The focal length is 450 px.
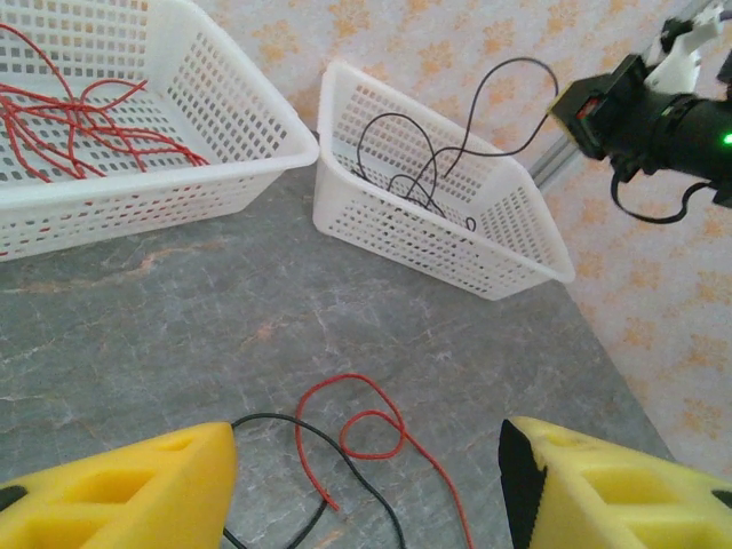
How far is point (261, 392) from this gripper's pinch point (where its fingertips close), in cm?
28.0

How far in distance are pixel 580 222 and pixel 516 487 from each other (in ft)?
2.722

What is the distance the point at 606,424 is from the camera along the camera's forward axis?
1.872ft

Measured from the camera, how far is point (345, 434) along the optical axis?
1.220 feet

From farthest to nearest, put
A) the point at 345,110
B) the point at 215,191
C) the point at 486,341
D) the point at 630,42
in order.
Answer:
the point at 630,42
the point at 345,110
the point at 486,341
the point at 215,191

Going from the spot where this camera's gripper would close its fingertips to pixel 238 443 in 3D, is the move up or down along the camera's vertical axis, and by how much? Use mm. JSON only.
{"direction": "down", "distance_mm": 86}

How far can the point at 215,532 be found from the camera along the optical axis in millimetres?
84

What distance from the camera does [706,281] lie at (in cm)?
64.8

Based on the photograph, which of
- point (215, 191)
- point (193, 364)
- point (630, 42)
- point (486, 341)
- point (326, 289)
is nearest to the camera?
point (193, 364)

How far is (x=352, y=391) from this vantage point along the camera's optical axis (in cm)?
40.2

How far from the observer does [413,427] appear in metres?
0.411

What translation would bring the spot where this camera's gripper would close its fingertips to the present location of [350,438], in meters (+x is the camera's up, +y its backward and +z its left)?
(-0.100, -0.277, 0.009)

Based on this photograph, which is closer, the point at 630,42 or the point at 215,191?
the point at 215,191

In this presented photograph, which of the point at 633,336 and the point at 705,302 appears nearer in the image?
the point at 705,302

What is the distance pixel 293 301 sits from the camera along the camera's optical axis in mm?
431

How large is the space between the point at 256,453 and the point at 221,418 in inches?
1.43

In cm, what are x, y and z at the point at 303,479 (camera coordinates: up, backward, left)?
(-15.0, -33.0, 4.2)

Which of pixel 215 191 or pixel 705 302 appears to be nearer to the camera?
pixel 215 191

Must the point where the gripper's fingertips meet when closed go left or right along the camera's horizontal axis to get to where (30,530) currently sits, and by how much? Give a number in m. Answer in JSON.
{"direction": "left", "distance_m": 0.045}

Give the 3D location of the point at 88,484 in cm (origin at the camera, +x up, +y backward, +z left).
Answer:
(-3.3, -7.0, 4.3)

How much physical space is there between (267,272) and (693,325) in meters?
0.624

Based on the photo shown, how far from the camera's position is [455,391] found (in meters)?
0.469

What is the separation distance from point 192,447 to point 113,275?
323 mm

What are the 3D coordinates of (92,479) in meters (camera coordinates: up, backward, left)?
(-0.033, -0.071, 0.043)

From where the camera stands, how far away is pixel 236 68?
455mm

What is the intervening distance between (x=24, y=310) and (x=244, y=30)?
1.281ft

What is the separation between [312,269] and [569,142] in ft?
1.947
